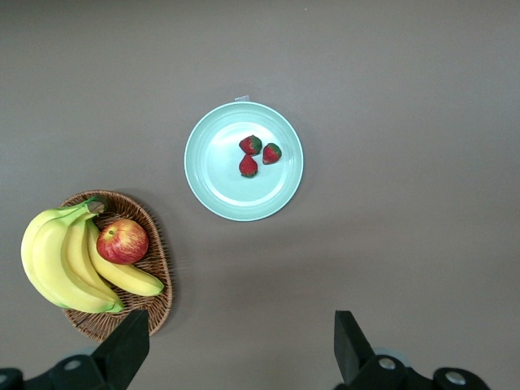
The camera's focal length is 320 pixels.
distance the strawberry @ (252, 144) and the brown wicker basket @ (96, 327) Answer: They're about 432 mm apart.
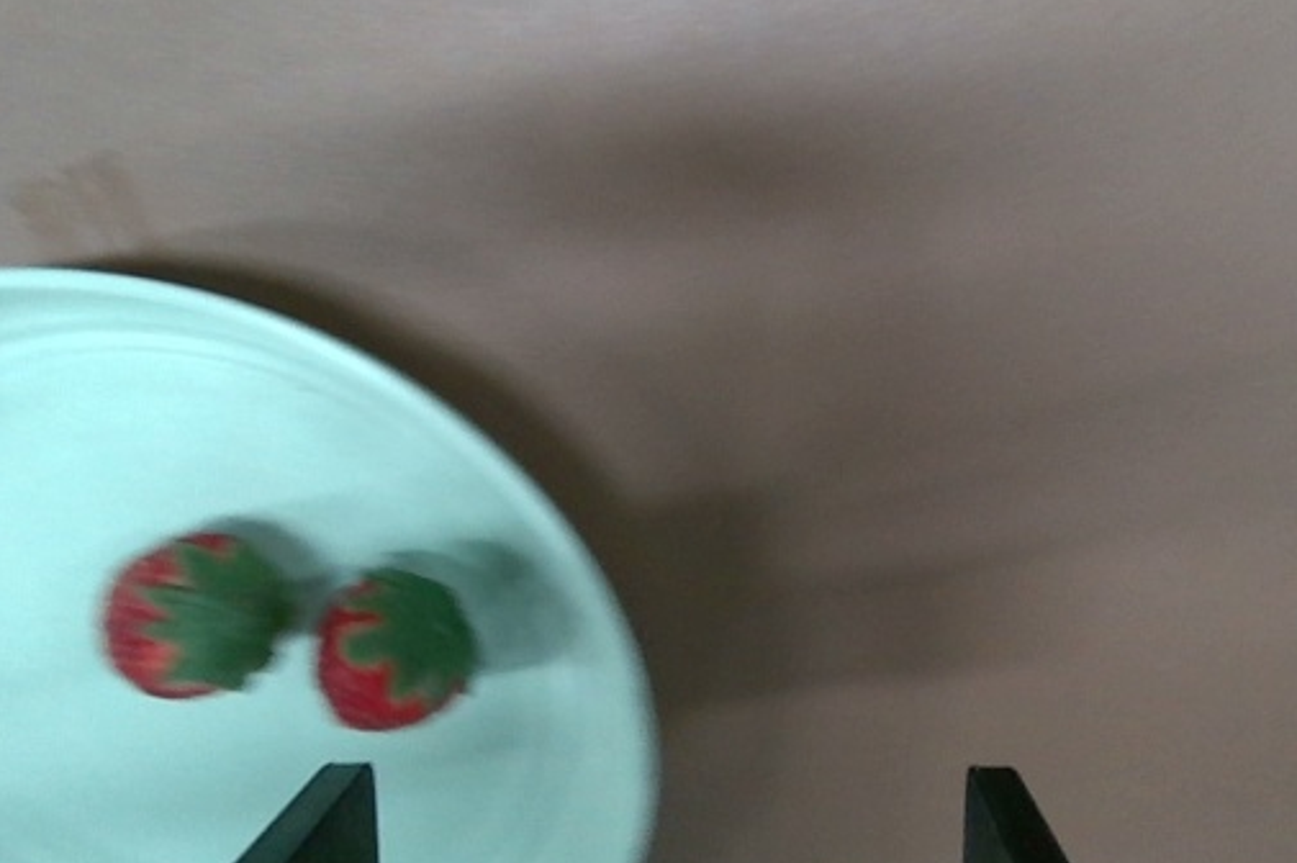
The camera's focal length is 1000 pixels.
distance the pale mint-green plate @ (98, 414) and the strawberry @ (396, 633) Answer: They're about 72 mm apart.
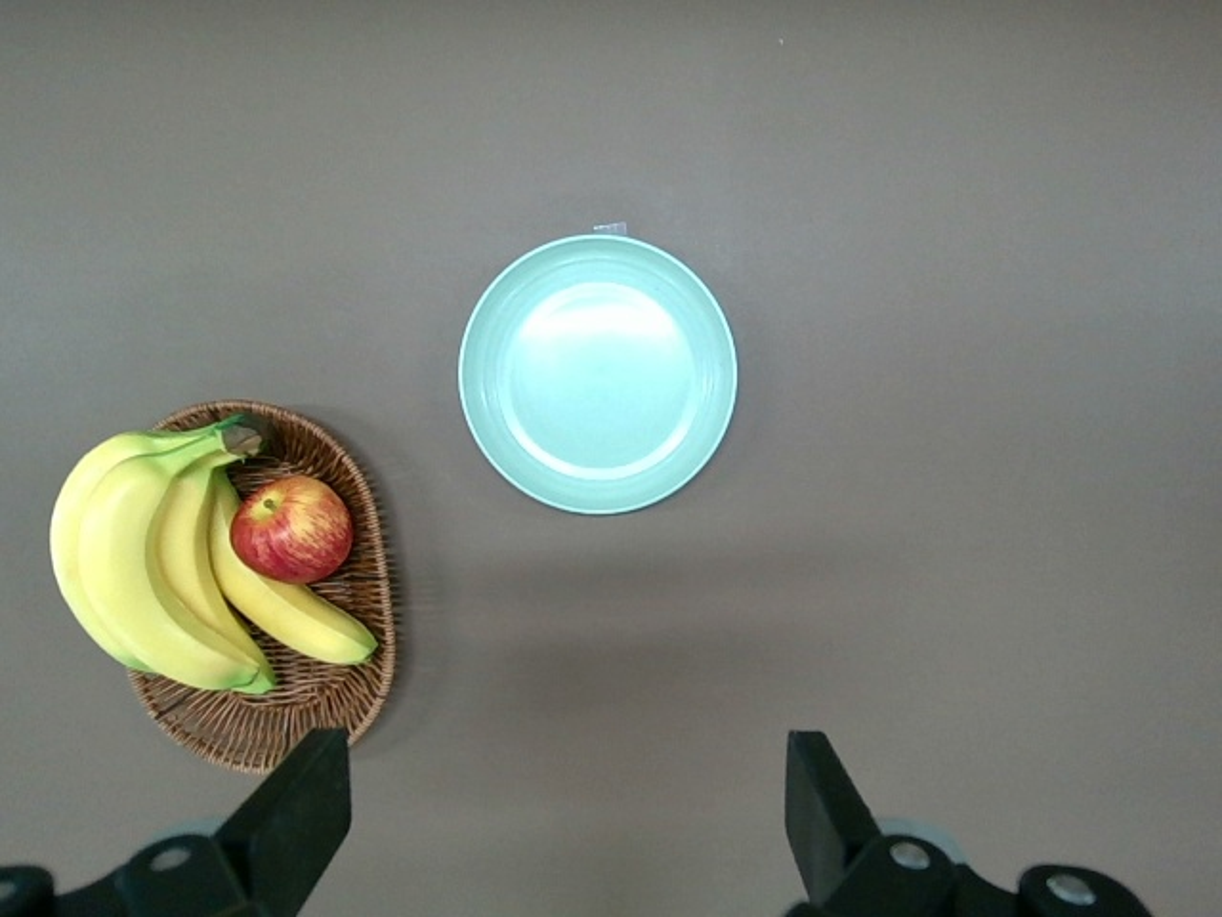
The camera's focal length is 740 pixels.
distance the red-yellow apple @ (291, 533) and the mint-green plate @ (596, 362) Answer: They're about 243 mm apart.
